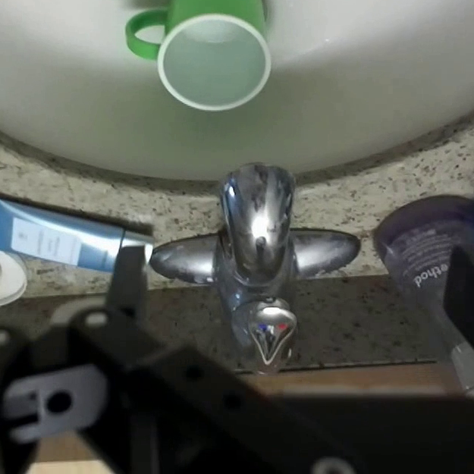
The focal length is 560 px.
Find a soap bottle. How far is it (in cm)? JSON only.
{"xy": [434, 250], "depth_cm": 36.9}
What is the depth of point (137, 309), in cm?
12.6
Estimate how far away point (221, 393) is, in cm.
8.6
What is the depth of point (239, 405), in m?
0.084
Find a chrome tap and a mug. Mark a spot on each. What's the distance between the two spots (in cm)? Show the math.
Chrome tap: pixel (258, 223), depth ≈ 29.8 cm
Mug: pixel (217, 1), depth ≈ 36.4 cm
Gap across the image ≈ 14.4 cm
Depth gap = 36.4 - 29.8 = 6.6 cm
Total distance = sqrt(gap across the image^2 + depth gap^2) = sqrt(14.4^2 + 6.6^2) = 15.8 cm
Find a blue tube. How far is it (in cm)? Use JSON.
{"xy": [52, 236], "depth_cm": 38.7}
